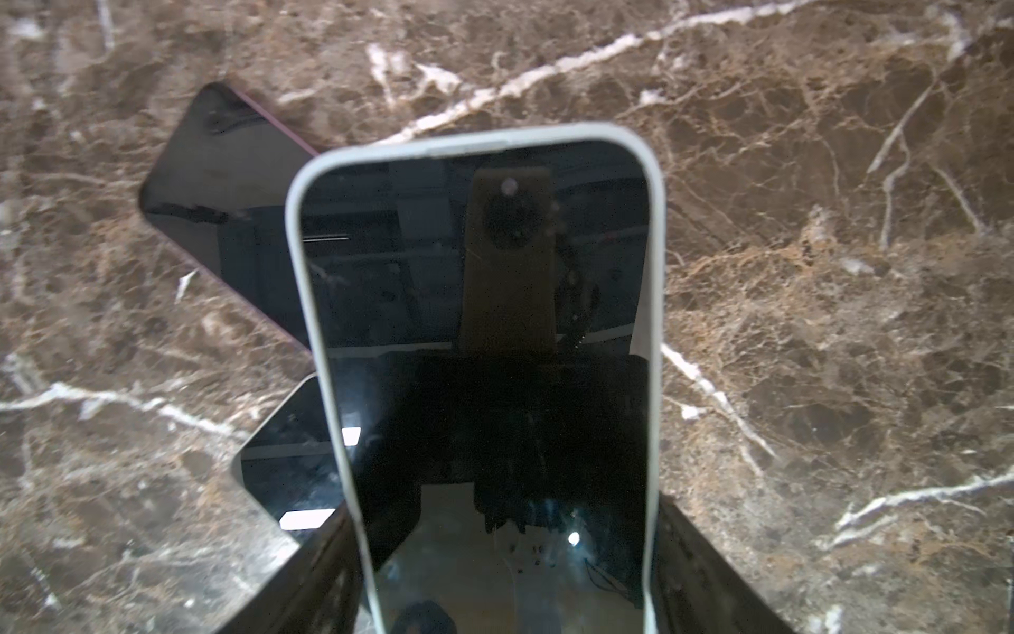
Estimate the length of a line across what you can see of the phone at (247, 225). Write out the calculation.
Real size ≈ 7.1 cm
Opposite edges: (211, 274), (308, 144)
Apparent size = sqrt((308 - 211)^2 + (274 - 144)^2) = 162 px
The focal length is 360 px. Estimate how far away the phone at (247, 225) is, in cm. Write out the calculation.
Depth = focal length * real size / apparent size = 360 * 7.1 / 162 = 15.8 cm
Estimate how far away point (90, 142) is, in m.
0.17
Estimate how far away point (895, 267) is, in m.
0.17
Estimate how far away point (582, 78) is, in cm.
16.2
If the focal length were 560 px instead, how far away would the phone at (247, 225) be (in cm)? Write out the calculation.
Depth = focal length * real size / apparent size = 560 * 7.1 / 162 = 24.5 cm
